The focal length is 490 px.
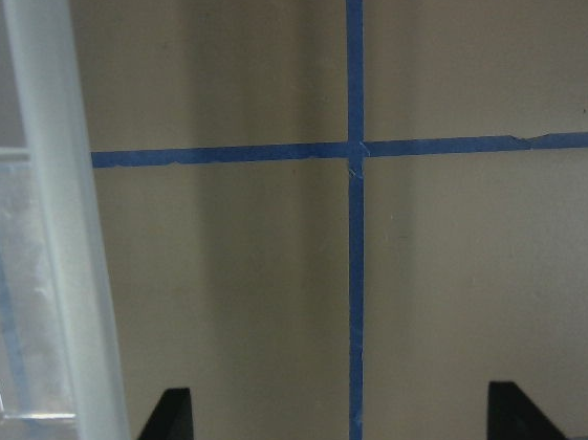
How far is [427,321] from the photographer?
34.8 centimetres

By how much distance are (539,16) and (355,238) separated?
0.584 ft

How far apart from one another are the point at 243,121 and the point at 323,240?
9.4cm

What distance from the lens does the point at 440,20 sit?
29.4cm

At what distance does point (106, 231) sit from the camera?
12.62 inches

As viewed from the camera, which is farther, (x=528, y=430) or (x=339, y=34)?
(x=339, y=34)

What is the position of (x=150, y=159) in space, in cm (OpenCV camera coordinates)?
(-9.1, -3.8, 30.9)

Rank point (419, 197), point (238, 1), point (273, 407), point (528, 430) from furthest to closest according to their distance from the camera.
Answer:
point (273, 407) > point (419, 197) > point (238, 1) > point (528, 430)

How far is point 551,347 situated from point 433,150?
0.582ft

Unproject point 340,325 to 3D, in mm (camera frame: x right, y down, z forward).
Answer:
(33, 75, 346)

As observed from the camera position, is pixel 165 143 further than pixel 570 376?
No

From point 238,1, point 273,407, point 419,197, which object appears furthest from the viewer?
point 273,407

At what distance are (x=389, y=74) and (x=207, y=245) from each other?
0.527ft

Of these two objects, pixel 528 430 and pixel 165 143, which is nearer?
pixel 528 430

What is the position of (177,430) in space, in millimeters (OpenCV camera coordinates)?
(-31, 56, 130)

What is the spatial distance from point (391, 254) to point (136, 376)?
20.1 centimetres

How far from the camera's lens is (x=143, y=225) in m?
0.320

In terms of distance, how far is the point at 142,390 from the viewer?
35.3 centimetres

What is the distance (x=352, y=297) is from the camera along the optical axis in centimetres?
34.0

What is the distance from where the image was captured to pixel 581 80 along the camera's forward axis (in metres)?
0.307

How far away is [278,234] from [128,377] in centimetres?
15.1

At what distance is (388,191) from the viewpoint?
0.321 meters

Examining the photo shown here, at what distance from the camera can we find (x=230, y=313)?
1.115 feet
